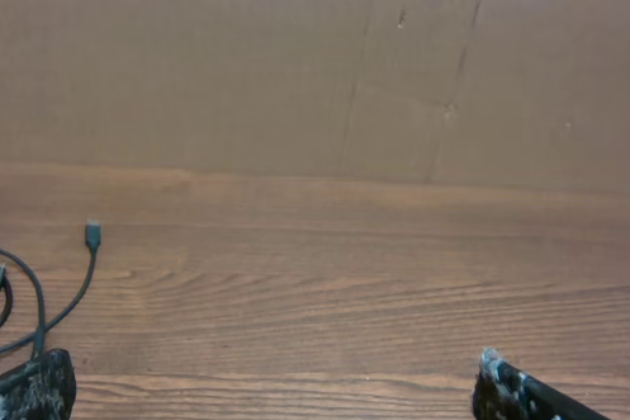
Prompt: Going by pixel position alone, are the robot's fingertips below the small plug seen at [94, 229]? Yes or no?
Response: Yes.

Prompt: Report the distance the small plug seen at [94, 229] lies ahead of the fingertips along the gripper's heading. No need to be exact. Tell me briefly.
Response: Something like 30 cm.

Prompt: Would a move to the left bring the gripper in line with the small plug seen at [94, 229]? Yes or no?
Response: Yes.

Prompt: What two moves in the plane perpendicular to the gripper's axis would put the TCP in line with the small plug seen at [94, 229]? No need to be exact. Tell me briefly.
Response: It's 19 cm left and 11 cm down.

